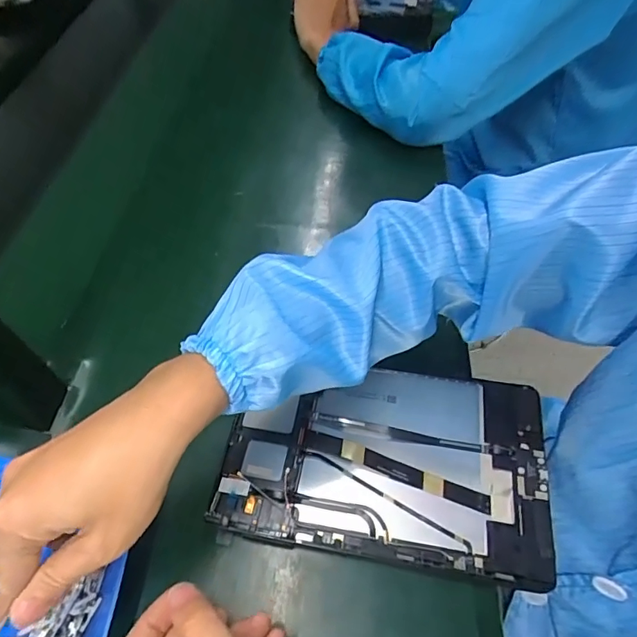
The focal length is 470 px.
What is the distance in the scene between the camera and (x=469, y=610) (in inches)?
12.25

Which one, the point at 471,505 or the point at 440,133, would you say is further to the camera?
the point at 440,133

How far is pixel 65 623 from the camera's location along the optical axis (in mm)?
308

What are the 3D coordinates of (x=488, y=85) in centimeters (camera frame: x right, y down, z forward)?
(20.1, -27.6, 55.6)

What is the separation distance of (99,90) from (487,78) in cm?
133.0

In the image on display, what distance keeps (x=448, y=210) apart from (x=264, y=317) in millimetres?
158

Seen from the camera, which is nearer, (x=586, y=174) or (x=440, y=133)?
(x=586, y=174)

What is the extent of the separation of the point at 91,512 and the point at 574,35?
0.668 m

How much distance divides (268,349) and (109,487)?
107mm

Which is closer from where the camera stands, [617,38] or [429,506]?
[429,506]

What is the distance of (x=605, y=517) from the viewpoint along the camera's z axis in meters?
0.307

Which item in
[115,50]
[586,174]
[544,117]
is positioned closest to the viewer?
[586,174]

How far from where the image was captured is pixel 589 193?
255 millimetres

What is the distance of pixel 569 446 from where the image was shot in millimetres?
332

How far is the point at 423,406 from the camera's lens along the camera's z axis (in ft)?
1.261

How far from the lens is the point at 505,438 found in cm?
36.7

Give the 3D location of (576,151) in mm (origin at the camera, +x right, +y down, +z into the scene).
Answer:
(430, -278, 785)

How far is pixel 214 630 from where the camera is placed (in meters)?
0.240

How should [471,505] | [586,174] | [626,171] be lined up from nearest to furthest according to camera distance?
[626,171]
[586,174]
[471,505]

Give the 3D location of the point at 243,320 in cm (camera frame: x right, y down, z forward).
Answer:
(-4.3, 0.1, 27.2)

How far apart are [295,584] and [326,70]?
24.70 inches

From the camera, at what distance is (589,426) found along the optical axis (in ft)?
1.018

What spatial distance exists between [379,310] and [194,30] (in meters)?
1.315
